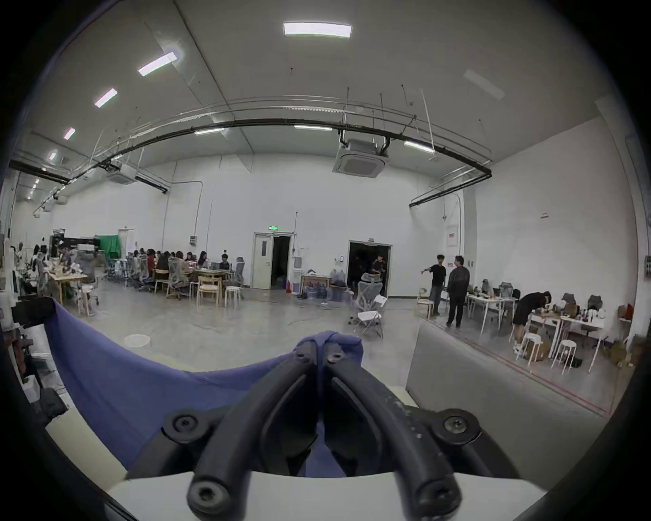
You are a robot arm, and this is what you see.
the spot at pixel x=265, y=314 depth (from camera) (m): 4.16
the spot at pixel x=254, y=194-the spot at pixel x=258, y=342 closer to camera: spot at pixel x=258, y=342
camera-to-spot at pixel x=293, y=211 distance (m): 6.82
the spot at pixel x=238, y=193 camera range (m): 6.64
range the spot at pixel x=258, y=342 to the spot at pixel x=254, y=194 (m): 5.71
the spot at pixel x=181, y=270 vs the spot at pixel x=409, y=342 nearer: spot at pixel x=409, y=342
